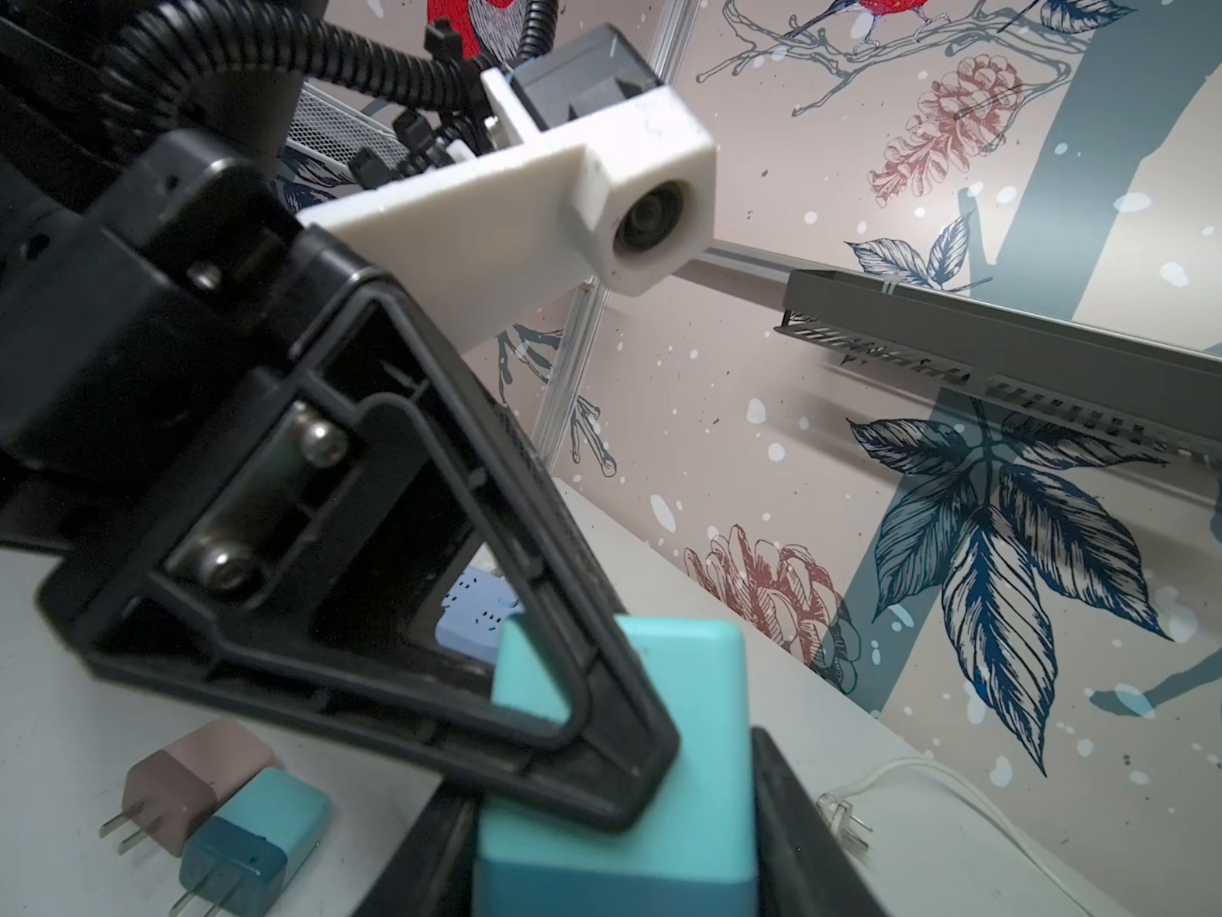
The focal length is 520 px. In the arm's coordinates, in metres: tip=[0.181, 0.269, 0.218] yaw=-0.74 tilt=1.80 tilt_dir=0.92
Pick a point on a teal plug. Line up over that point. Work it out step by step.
Teal plug: at (245, 854)
Where the gripper would land: (611, 754)
Error right in the image ≈ -0.101 m
Error up in the image ≈ 0.105 m (measured in the arm's xy plane; from this camera angle, the point appears below the landing spot)
Image right, in the arm's axes = (cos(yaw), sin(yaw)) = (cos(-0.74), sin(-0.74)) = (0.738, -0.674)
Image up, in the arm's axes = (-sin(yaw), cos(yaw)) = (0.674, 0.738)
Move = error right * image right + error up * image up = -0.101 * (0.738, -0.674) + 0.105 * (0.674, 0.738) = (-0.004, 0.146) m
Target = tip + move = (0.181, 0.269) + (-0.004, 0.146) = (0.177, 0.415) m
Length of the move = sqrt((-0.004)^2 + 0.146^2) = 0.146 m
Lined up to begin with (within 0.02 m)? 0.146 >= 0.02, so no
